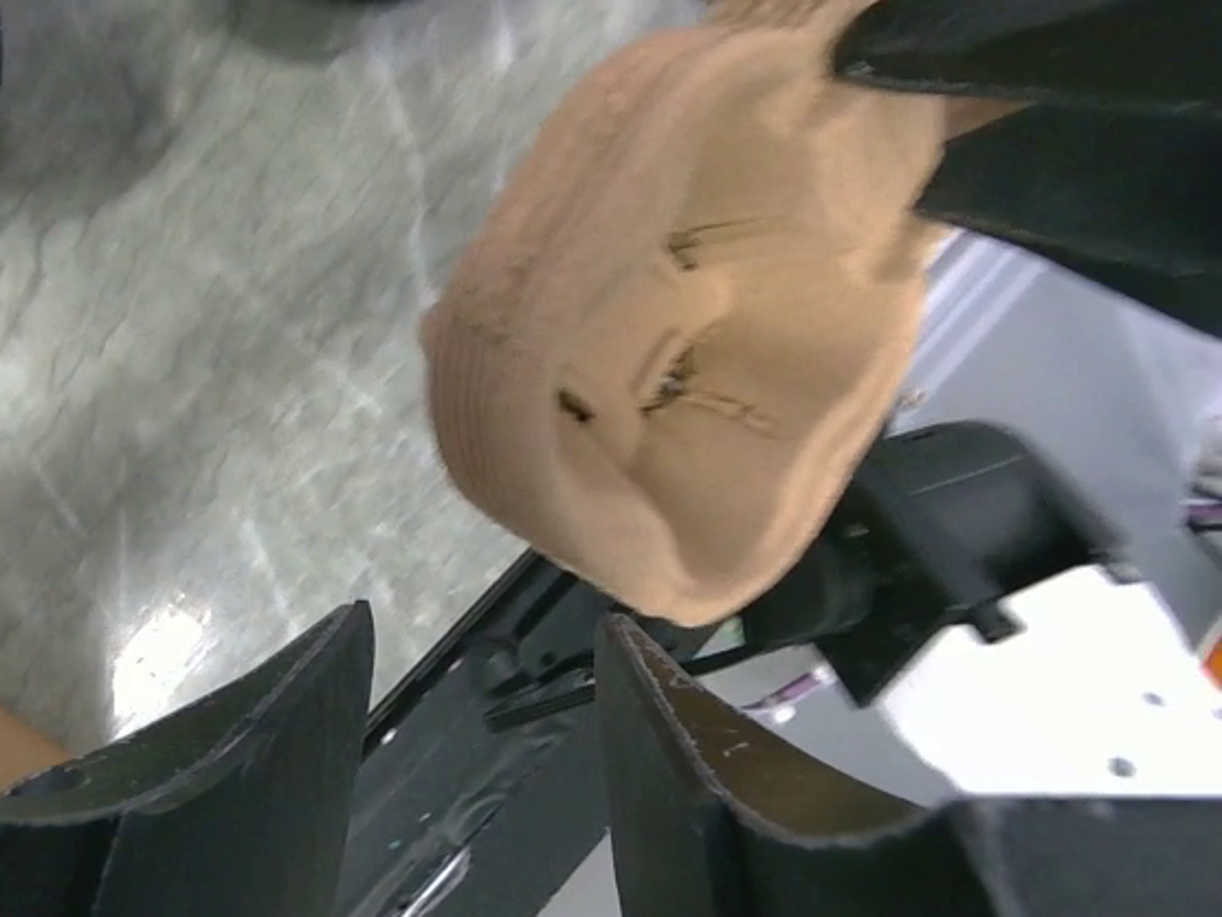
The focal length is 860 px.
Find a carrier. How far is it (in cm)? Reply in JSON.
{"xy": [695, 366], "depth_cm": 20.9}
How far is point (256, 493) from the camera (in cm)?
30.0
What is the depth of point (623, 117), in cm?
14.0
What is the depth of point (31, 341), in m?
0.26
